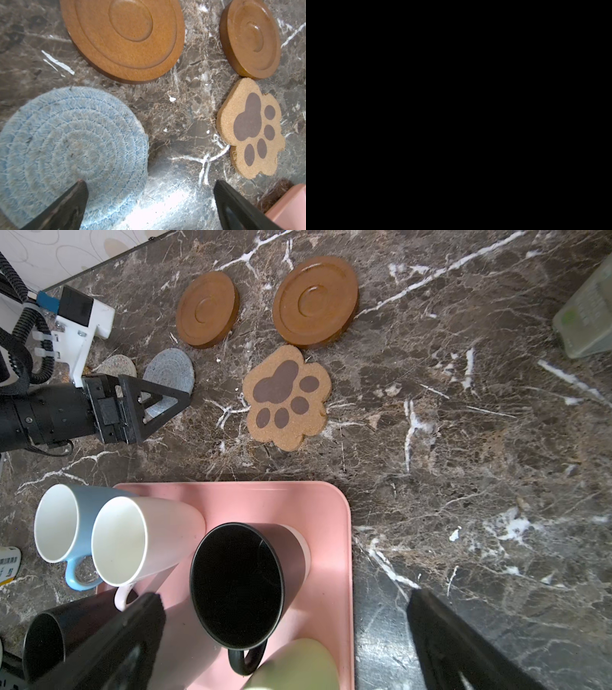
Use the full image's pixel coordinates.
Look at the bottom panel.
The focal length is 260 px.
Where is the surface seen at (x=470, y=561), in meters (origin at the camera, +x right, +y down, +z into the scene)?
(0.148, 0.086, 0.247)

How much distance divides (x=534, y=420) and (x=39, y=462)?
0.769 m

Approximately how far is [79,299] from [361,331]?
30.2 centimetres

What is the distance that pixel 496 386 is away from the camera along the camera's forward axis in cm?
25.8

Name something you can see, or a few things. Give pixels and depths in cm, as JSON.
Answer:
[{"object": "cream mat", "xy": [117, 365], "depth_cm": 42.3}]

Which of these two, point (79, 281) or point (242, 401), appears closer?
point (242, 401)

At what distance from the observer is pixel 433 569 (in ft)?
0.836

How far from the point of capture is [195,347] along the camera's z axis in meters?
0.377

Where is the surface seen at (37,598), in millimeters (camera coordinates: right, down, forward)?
(-482, 232, 426)

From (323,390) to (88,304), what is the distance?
0.263 meters

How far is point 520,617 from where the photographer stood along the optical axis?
23.2 centimetres

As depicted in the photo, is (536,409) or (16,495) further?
(16,495)

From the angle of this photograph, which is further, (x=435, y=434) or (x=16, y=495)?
(x=16, y=495)

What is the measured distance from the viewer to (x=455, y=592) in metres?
0.247

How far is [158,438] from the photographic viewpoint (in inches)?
15.05

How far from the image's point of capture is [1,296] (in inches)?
21.92

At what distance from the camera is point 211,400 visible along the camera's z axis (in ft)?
1.181

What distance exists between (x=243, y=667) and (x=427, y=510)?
21.0 centimetres
